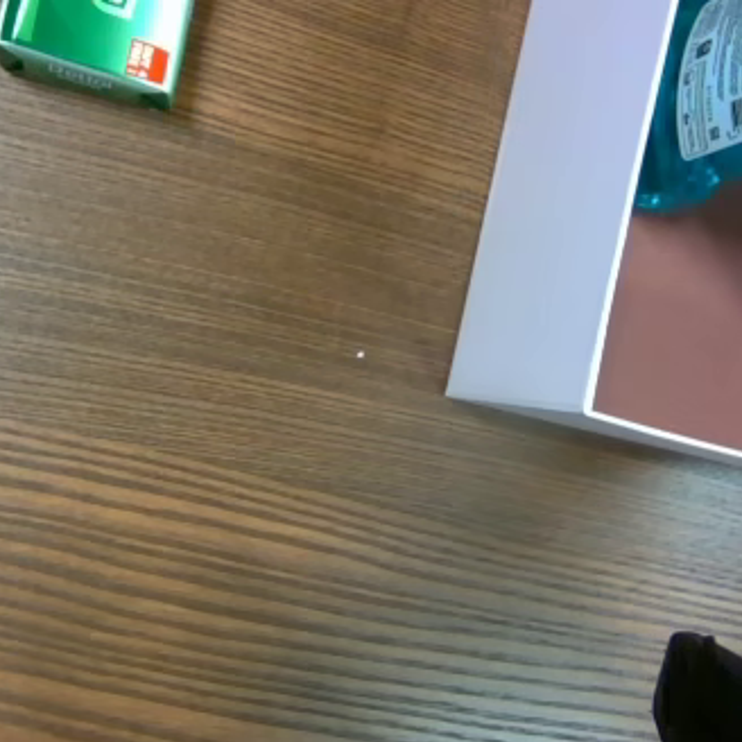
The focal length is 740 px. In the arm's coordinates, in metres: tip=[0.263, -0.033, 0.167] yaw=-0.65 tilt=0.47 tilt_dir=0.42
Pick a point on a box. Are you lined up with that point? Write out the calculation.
Box: at (105, 46)
Going straight down, the gripper lands at: (188, 475)
Gap right in the image ≈ -0.029 m
Gap up in the image ≈ 0.141 m
Image right, in the arm's axes = (cos(yaw), sin(yaw)) = (cos(-0.65), sin(-0.65)) = (0.796, -0.605)
Image up, in the arm's axes = (-sin(yaw), cos(yaw)) = (0.605, 0.796)
Move = gap right × image right + gap up × image up = -0.029 × (0.796, -0.605) + 0.141 × (0.605, 0.796) = (0.062, 0.130) m
New position = tip + move = (0.263, -0.033) + (0.062, 0.130) = (0.325, 0.097) m
Length of the move = √(0.062² + 0.130²) = 0.144 m
Lined up (within 0.02 m)? 0.144 ≥ 0.02, so no
